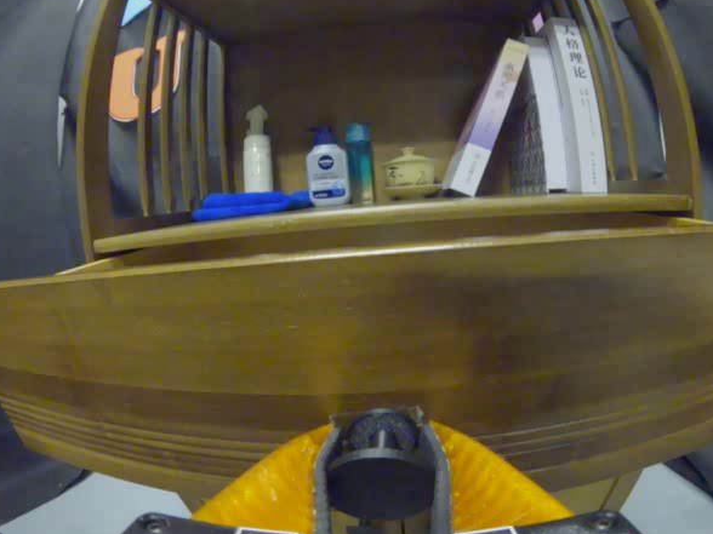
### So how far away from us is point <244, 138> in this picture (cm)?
60.5 cm

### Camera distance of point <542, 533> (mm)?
54 mm

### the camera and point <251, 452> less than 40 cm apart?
yes

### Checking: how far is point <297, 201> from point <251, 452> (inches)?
16.4 in

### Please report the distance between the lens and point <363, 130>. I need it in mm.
555 mm

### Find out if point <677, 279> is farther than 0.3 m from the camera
no

